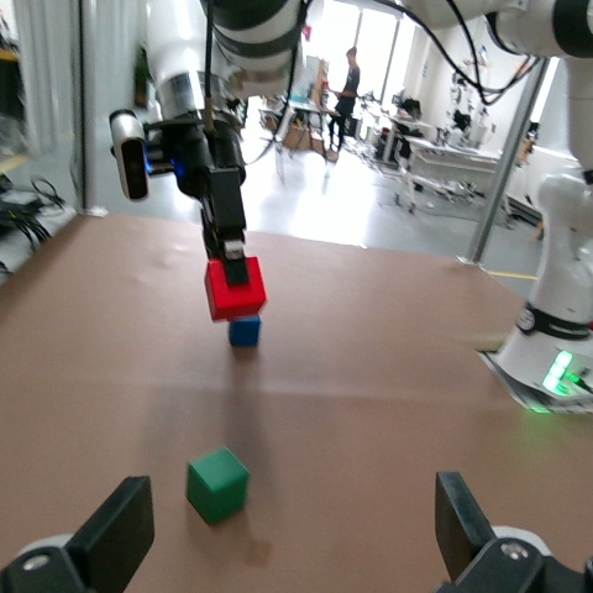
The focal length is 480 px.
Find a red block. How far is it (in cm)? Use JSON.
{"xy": [243, 299], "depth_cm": 51.3}
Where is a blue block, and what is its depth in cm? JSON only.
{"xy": [243, 330], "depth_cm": 82.8}
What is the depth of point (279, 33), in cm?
48.7
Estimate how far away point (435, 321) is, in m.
1.088
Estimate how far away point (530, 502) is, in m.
0.629
